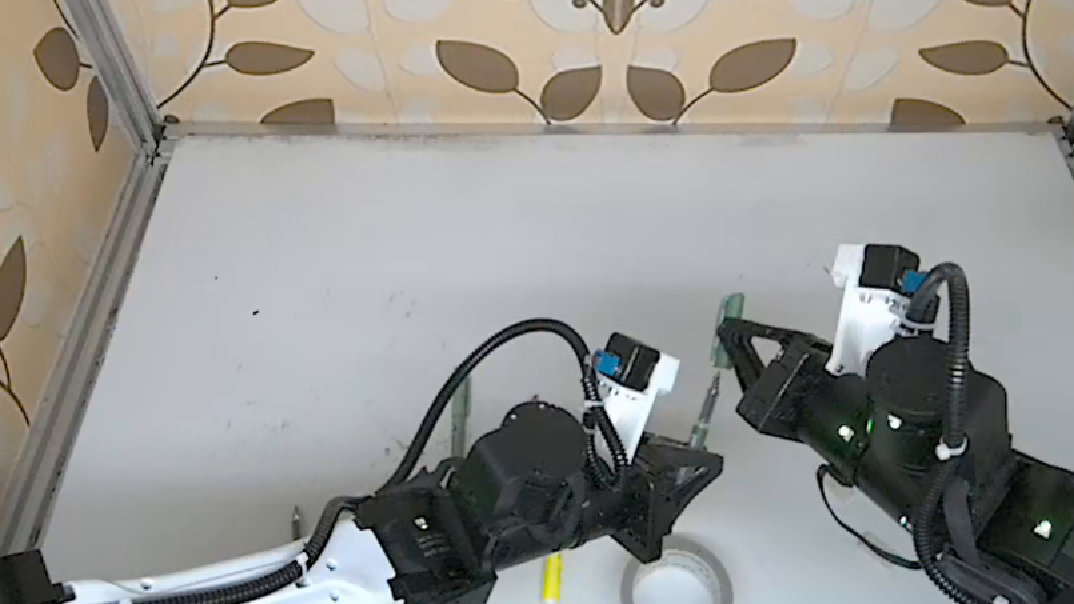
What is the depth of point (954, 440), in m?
0.506
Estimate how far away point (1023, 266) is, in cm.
109.4
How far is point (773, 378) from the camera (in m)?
0.658
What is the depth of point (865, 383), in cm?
53.9
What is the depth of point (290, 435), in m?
0.976
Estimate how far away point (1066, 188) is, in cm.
117.0
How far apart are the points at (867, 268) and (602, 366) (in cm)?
18.7
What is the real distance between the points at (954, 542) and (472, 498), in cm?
27.5
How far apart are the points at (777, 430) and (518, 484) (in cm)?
17.7
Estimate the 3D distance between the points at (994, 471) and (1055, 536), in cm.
4.4
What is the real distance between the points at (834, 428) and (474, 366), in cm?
26.4
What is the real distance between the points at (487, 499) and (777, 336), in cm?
23.0
